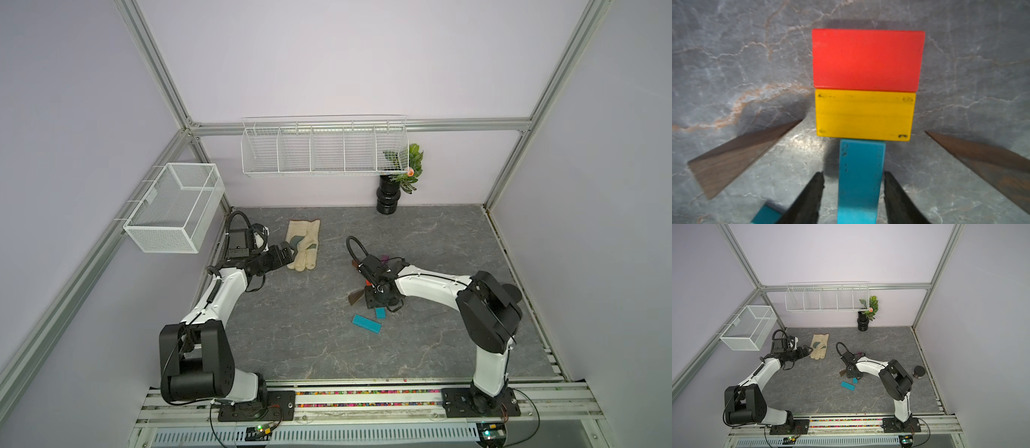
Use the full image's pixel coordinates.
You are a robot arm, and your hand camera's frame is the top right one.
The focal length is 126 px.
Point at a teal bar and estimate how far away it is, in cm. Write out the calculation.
Location: (861, 174)
Opposite edges: (838, 181), (880, 182)
Apparent size = √((880 - 838)² + (182 - 181)²) = 42 px
Actual size ≈ 2.9 cm
Distance from the camera = focal length × actual size / apparent size = 126 × 2.9 / 42 = 8.7 cm
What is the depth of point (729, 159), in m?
0.07
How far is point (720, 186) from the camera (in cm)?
7.5
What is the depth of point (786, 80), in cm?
8.8
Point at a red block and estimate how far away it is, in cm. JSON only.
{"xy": [867, 60], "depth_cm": 7.0}
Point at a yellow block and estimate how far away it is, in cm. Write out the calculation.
Location: (864, 114)
Opposite edges: (816, 112), (913, 117)
Apparent size = √((913 - 816)² + (117 - 112)²) = 97 px
Actual size ≈ 5.8 cm
Distance from the camera = focal length × actual size / apparent size = 126 × 5.8 / 97 = 7.5 cm
